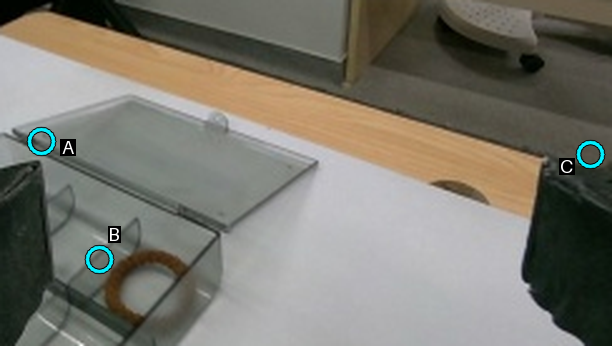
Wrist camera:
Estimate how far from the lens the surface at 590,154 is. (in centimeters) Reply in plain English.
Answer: By my estimate, the surface at 590,154 is 146.6cm from the camera.
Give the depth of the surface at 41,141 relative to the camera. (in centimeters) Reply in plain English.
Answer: Looking through the camera, the surface at 41,141 is about 34.6cm away.
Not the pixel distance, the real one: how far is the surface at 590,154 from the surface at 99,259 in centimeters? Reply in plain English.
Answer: The Euclidean distance from the surface at 590,154 to the surface at 99,259 measures 143.6cm.
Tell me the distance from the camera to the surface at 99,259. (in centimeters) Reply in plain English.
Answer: The surface at 99,259 sits 29.7cm from the camera.
